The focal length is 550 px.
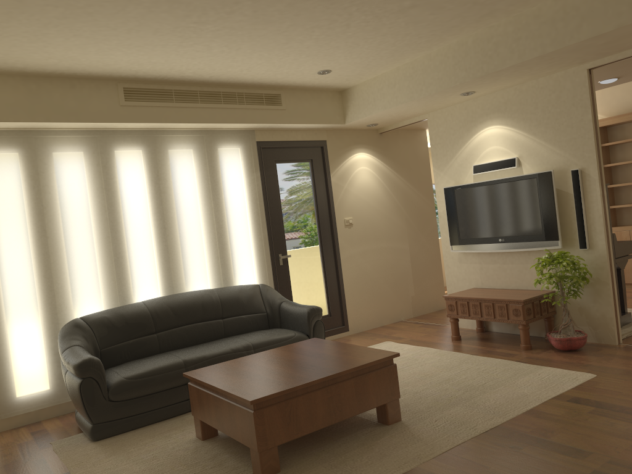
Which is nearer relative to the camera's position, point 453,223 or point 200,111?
point 200,111

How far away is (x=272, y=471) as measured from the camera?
10.6 ft

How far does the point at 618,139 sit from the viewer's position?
7953 millimetres

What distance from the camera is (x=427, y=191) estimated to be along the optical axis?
25.7 feet

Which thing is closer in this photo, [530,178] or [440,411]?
[440,411]

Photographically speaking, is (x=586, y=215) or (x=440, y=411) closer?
(x=440, y=411)

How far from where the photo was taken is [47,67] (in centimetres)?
454

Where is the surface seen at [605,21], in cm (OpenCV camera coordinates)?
(215, -160, 406)

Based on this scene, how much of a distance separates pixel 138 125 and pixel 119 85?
41cm

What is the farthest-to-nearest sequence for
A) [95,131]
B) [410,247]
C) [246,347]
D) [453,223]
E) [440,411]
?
1. [410,247]
2. [453,223]
3. [95,131]
4. [246,347]
5. [440,411]

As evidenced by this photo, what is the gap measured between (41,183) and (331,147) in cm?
336

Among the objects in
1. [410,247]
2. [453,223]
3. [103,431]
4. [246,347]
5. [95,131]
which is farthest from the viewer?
[410,247]

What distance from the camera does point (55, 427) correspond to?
15.2 ft

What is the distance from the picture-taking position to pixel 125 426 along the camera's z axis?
14.0 ft

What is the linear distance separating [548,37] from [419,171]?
342cm

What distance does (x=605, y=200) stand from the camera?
5.07 m

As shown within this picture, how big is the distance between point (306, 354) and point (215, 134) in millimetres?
2911

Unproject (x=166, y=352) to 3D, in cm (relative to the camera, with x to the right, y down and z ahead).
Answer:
(-135, 104, 495)

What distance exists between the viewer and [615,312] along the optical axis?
5.07 m

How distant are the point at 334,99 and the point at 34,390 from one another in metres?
4.40

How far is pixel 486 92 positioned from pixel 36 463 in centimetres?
524

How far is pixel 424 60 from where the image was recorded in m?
5.51

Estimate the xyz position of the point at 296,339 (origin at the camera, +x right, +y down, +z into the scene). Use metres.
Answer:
(-0.18, 0.98, 5.20)
